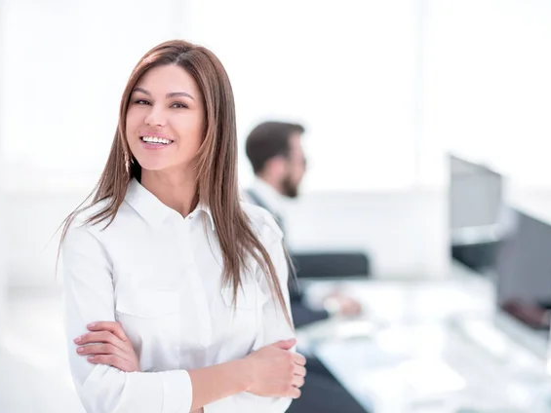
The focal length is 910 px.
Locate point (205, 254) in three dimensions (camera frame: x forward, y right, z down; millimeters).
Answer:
(1766, -137, 94)

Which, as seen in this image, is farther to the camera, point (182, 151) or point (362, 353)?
point (362, 353)

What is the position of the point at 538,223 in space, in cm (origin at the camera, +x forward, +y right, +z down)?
(292, 85, 5)

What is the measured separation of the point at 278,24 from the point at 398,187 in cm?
140

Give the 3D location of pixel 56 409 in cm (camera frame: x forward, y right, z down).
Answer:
(408, -99, 91)

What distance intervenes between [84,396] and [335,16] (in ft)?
16.1

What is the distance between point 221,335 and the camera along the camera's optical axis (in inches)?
68.6

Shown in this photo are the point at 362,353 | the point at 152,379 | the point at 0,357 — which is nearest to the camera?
the point at 152,379

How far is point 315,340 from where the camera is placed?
312 cm

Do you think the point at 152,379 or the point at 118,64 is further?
the point at 118,64

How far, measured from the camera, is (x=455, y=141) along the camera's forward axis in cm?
638

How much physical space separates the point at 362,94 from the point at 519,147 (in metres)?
1.17

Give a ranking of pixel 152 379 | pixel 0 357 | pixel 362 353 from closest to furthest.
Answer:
pixel 152 379, pixel 362 353, pixel 0 357

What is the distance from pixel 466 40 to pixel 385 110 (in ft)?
2.41

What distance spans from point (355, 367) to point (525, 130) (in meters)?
3.93

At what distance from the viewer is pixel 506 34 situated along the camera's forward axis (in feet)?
20.5

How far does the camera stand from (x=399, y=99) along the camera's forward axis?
6338 mm

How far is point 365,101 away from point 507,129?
1022 mm

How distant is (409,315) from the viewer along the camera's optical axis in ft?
11.6

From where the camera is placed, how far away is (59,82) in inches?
231

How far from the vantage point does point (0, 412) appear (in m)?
4.05

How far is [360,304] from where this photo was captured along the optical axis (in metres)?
3.49

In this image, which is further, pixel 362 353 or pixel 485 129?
pixel 485 129
